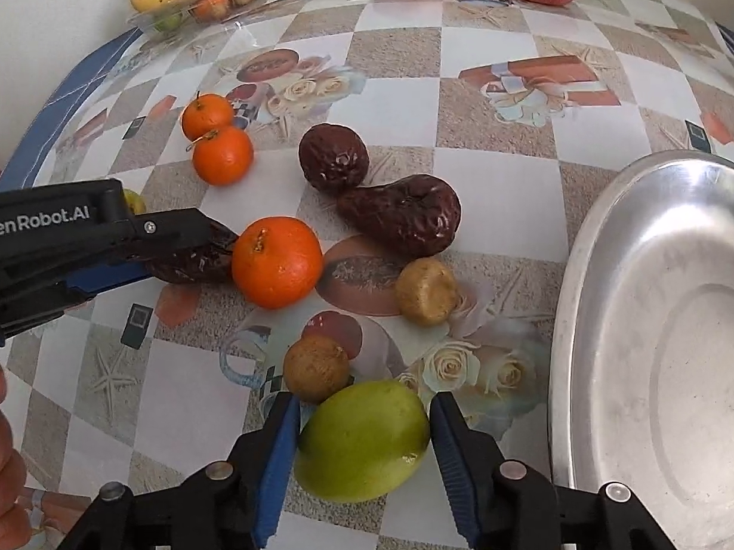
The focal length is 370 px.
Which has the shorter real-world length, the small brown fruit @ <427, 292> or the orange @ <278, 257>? the small brown fruit
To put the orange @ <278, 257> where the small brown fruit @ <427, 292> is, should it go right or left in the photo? right
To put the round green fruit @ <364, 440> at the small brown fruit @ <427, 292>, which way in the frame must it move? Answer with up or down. up
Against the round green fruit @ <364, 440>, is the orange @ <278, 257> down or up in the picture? up
